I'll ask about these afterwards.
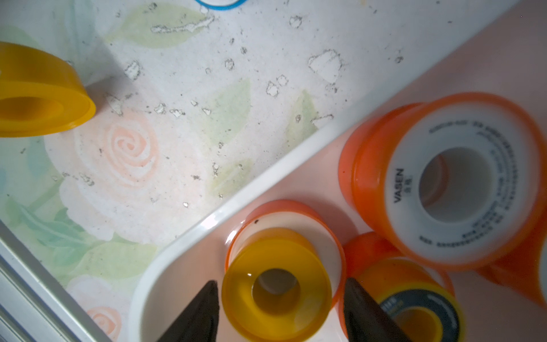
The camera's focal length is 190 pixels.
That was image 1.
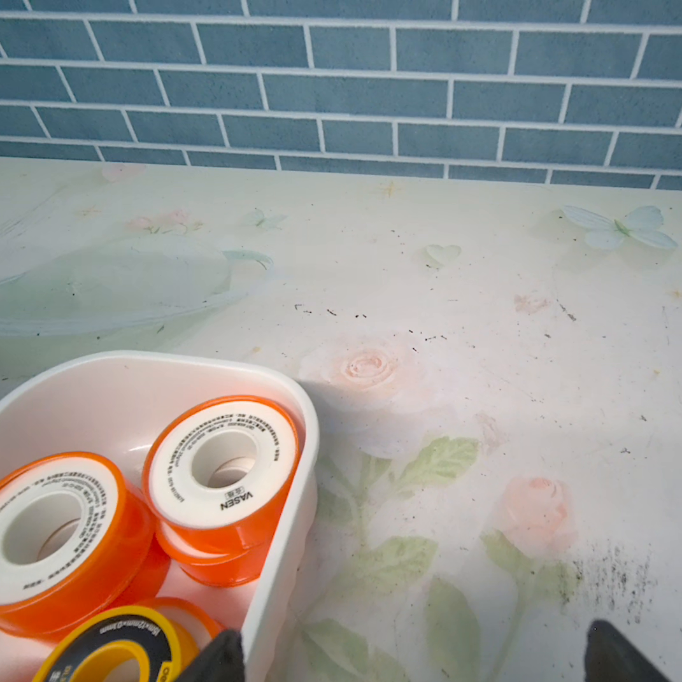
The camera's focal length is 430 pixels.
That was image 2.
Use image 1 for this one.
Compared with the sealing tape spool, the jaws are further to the left in the image.
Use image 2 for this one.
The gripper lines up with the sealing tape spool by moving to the left.
